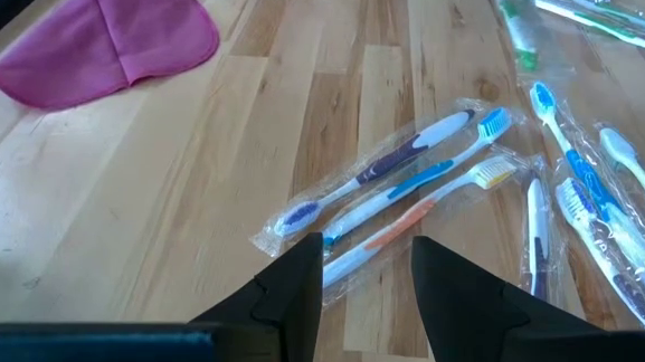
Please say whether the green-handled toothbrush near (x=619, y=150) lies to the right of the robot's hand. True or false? True
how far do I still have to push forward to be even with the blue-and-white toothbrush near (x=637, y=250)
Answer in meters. 0.091
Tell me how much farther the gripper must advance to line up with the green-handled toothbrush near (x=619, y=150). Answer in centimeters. 15.2
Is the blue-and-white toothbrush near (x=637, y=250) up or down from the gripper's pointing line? down
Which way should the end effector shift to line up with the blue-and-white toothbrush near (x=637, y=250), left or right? right
